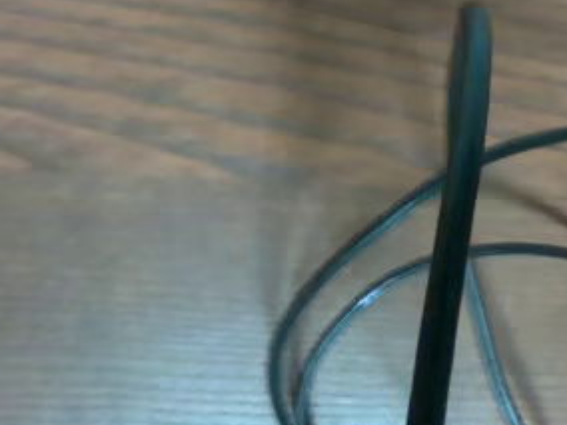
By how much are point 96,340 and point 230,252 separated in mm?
59

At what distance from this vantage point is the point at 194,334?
0.260 meters

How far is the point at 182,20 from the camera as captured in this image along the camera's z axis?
0.852 feet

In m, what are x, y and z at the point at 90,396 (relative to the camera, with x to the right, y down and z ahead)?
(-0.071, 0.070, 0.261)

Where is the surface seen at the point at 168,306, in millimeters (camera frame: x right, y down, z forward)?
(-42, 36, 260)

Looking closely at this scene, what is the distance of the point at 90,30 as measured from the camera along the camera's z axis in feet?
0.856

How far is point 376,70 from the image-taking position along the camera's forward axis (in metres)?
0.257

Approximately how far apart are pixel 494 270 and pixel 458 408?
0.059 meters

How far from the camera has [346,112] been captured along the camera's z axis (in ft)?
0.846

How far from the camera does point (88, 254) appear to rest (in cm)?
26.1

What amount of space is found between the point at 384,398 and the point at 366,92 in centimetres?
12.3

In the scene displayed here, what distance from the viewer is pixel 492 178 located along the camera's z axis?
0.838 feet

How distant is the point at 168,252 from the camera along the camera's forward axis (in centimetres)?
26.0

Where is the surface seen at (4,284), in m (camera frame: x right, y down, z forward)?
(-0.099, 0.027, 0.262)

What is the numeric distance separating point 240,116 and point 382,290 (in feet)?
0.286

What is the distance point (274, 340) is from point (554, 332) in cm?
11.6

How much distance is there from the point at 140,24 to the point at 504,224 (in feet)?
0.524

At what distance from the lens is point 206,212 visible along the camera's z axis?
0.260 metres
